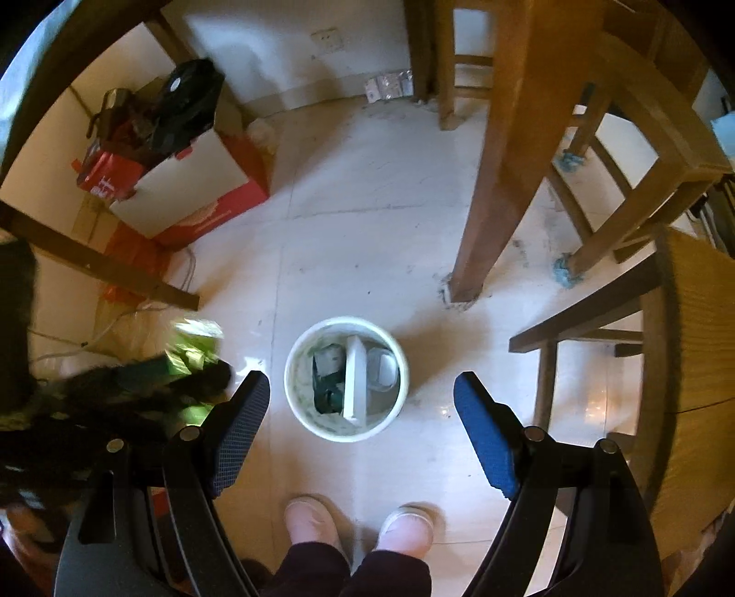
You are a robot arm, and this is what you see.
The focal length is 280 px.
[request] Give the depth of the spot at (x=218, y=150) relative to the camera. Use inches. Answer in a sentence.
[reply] The spot at (x=218, y=150) lies at roughly 19.6 in from the camera.
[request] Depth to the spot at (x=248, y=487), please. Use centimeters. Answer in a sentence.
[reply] Looking through the camera, the spot at (x=248, y=487) is about 53.7 cm away.
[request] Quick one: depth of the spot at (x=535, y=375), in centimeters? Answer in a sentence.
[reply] The spot at (x=535, y=375) sits 48.6 cm from the camera.
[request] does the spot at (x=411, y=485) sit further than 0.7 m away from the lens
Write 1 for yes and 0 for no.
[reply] 0
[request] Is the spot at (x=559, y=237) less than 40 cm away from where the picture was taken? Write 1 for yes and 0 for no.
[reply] 0
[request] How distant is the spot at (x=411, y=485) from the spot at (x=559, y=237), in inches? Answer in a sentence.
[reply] The straight-line distance between the spot at (x=559, y=237) and the spot at (x=411, y=485) is 25.4 in.
